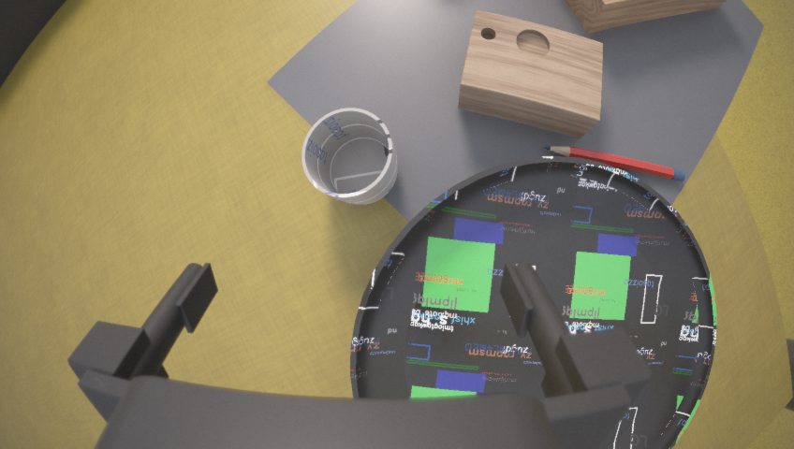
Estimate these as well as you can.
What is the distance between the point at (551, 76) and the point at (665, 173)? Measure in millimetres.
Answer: 117
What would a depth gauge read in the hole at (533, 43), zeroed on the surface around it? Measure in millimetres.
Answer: 5
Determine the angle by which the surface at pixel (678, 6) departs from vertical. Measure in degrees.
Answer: 0
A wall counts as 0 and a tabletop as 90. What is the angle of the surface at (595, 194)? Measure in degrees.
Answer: 52
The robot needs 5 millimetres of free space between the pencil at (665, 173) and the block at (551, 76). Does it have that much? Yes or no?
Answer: yes
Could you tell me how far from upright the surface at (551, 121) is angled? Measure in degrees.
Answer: 0
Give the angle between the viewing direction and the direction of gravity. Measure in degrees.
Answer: 8
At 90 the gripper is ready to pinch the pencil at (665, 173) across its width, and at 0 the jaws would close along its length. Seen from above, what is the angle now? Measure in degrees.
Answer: 9
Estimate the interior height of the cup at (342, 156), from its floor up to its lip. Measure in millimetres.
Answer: 46
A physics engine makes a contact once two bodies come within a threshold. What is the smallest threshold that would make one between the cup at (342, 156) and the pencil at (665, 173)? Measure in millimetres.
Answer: 102
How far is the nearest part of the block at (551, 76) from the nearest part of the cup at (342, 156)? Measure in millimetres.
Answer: 54
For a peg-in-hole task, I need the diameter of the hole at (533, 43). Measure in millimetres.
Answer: 23
